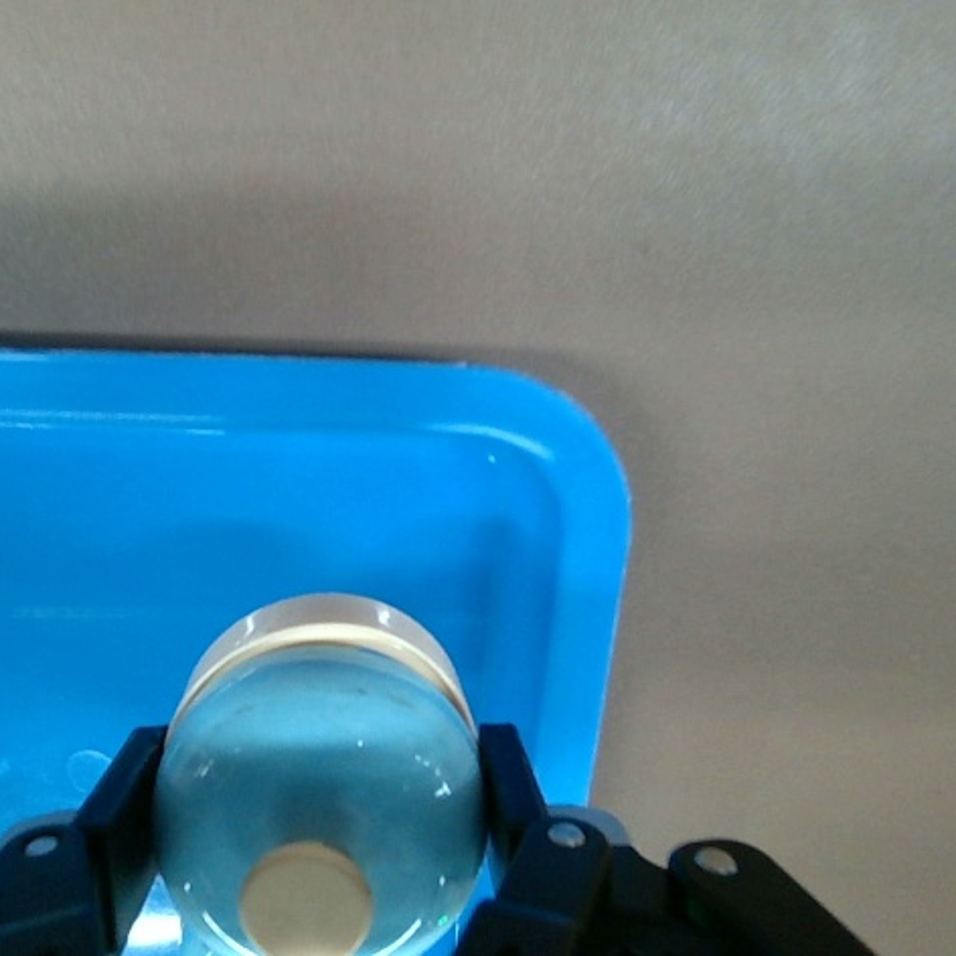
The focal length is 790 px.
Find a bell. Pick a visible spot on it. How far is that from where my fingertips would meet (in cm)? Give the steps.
Where the fingertips would meet: at (323, 758), depth ≈ 16.4 cm
Bell: at (325, 776), depth ≈ 12.0 cm
Forward = object depth − fingertip depth = 12.0 − 16.4 = -4.4 cm
Right of the fingertips ≈ 0.3 cm
Down from the fingertips ≈ -1.3 cm
Distance = √(forward² + right² + down²) = √((-4.4)² + 0.3² + (-1.3)²) = 4.6 cm
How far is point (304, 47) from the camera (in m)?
0.166
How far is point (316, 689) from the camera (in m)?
0.127
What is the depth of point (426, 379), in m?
0.160
